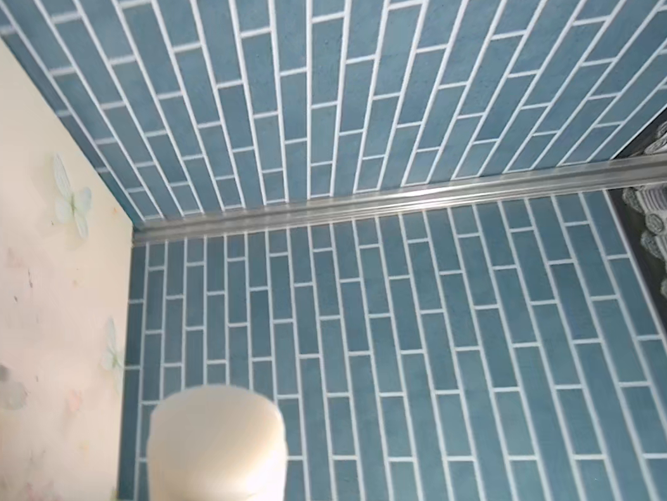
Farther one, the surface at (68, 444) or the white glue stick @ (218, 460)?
the surface at (68, 444)
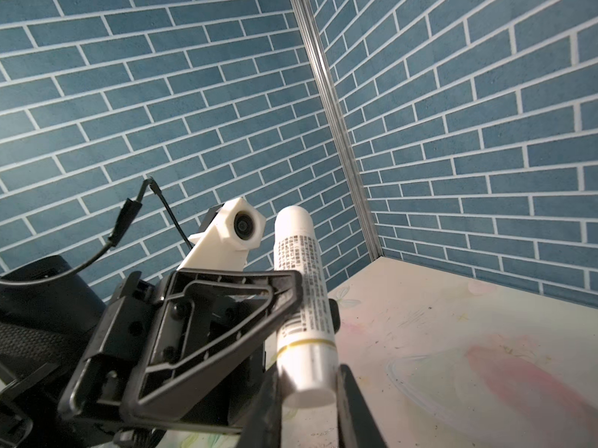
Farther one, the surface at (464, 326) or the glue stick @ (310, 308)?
the surface at (464, 326)
